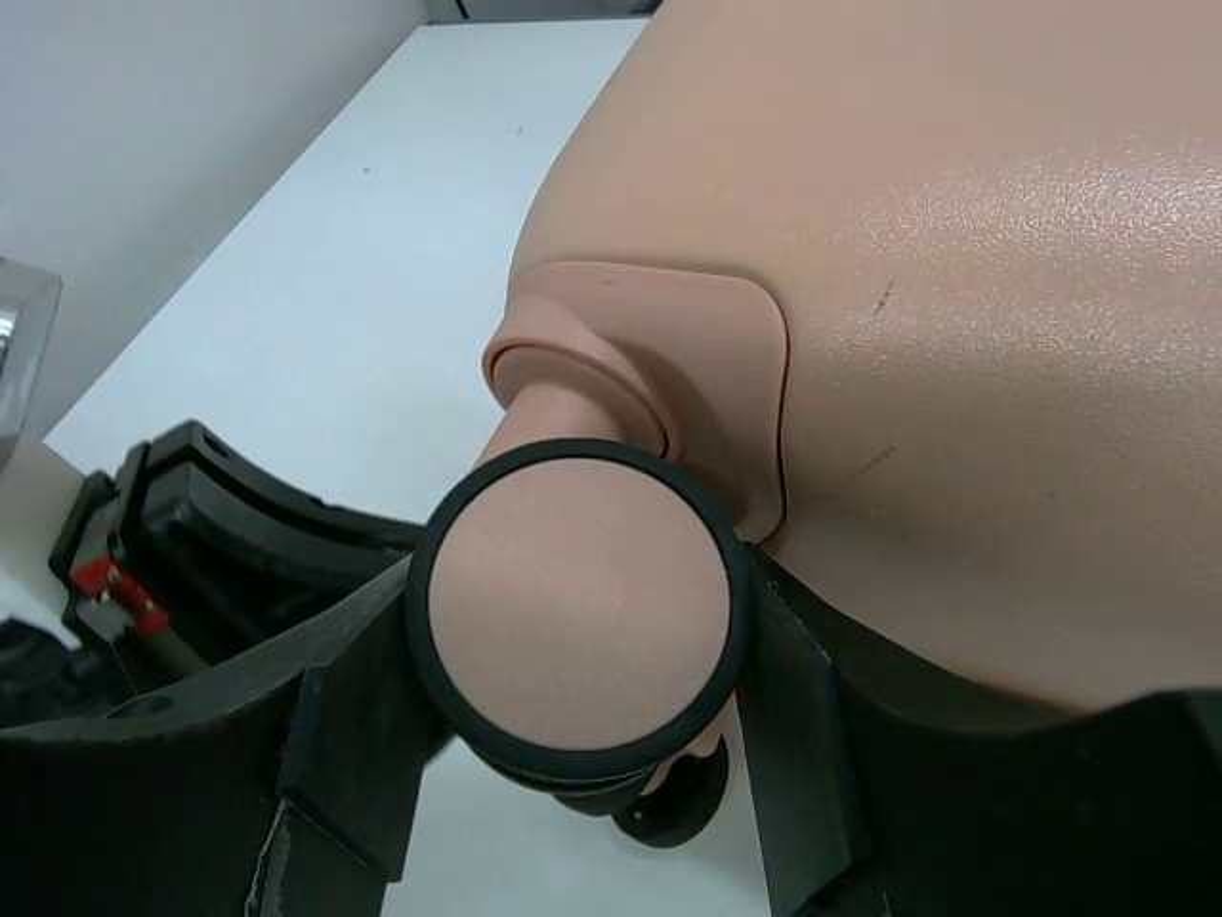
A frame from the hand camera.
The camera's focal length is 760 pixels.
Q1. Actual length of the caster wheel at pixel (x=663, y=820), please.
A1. approx. 1.8 inches

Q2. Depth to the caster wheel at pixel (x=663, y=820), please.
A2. approx. 11.2 inches

